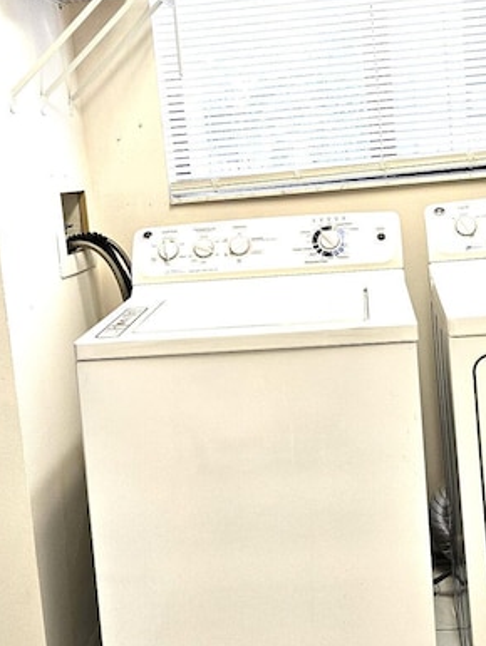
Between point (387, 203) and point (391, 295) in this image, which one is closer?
point (391, 295)

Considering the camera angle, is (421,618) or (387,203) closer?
(421,618)

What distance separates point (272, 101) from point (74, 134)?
1.88 ft

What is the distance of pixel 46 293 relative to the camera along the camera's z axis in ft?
7.53

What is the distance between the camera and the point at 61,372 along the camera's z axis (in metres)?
2.36

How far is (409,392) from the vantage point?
1795 mm

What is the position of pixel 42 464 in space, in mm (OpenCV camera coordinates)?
(-463, 324, 2196)

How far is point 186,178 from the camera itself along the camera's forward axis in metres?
2.69

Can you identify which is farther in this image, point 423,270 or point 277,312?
point 423,270

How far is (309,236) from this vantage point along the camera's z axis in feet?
7.82

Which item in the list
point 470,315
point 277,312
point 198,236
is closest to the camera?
point 470,315

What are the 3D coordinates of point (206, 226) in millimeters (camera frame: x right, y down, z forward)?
(-96, -261, 2450)

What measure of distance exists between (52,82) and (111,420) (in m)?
1.01

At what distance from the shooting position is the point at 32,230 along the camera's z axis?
222 centimetres

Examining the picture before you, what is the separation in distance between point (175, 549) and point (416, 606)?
0.50 meters

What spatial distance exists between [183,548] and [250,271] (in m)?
0.77

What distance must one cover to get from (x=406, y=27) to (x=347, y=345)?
3.85 feet

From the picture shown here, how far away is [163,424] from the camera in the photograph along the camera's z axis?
188 cm

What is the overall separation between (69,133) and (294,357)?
111cm

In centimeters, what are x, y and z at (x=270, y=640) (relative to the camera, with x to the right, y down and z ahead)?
(6, 64, 193)

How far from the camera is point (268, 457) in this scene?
6.10ft

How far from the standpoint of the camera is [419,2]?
2.50m

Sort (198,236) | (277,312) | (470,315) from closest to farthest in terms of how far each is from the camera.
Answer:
(470,315), (277,312), (198,236)
